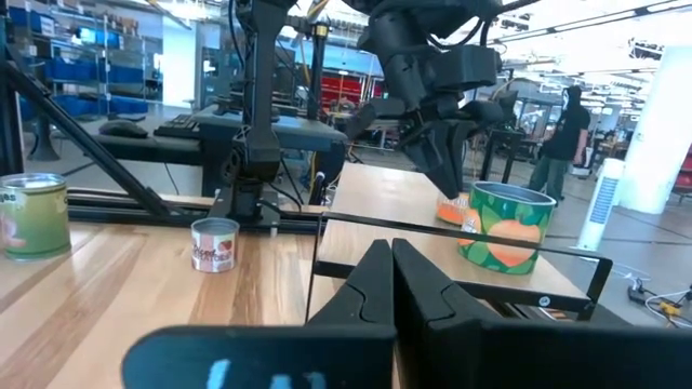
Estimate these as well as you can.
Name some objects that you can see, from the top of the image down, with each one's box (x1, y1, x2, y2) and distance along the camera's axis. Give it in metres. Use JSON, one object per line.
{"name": "blue storage bin", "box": [29, 11, 54, 33], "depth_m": 3.648}
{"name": "blue storage bin", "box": [53, 58, 77, 80], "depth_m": 3.837}
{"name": "blue storage bin", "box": [72, 61, 96, 81], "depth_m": 3.925}
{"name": "blue storage bin", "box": [109, 65, 122, 83], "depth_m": 4.057}
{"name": "blue storage bin", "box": [121, 68, 144, 83], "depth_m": 4.111}
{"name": "blue storage bin", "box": [110, 97, 129, 113], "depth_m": 4.124}
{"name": "blue storage bin", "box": [129, 102, 148, 113], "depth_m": 4.175}
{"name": "black keyboard", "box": [154, 115, 199, 139], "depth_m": 1.060}
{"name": "black computer mouse", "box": [98, 119, 148, 138], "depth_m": 0.954}
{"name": "white cylindrical container", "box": [577, 158, 625, 251], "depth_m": 3.274}
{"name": "green tin can", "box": [0, 173, 71, 260], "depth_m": 0.433}
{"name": "green tin can", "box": [458, 182, 556, 274], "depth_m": 0.257}
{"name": "small white can", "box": [191, 217, 240, 273], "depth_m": 0.473}

